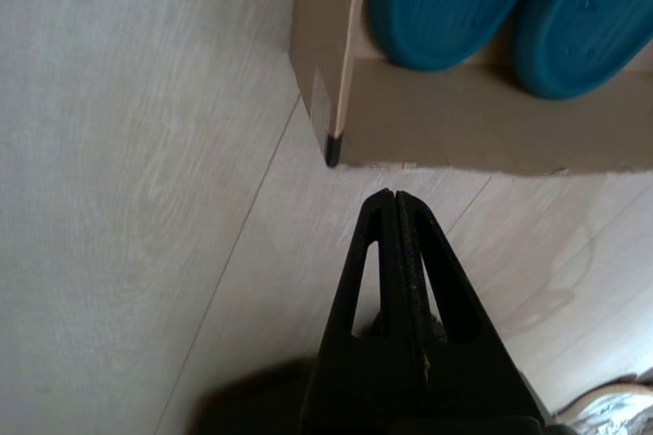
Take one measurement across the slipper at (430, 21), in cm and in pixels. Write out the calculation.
True size ≈ 8.3 cm
Endpoints: (369, 21), (503, 21)
Size in pixels = 503 - 369 = 134 px
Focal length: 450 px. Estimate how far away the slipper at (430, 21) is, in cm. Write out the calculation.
Depth = focal length * true size / size in pixels = 450 * 8.3 / 134 = 27.9 cm
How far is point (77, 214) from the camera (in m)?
0.334
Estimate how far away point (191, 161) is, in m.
0.325
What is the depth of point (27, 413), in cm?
49.5
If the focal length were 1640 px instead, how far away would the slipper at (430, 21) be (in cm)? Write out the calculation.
Depth = focal length * true size / size in pixels = 1640 * 8.3 / 134 = 101.6 cm
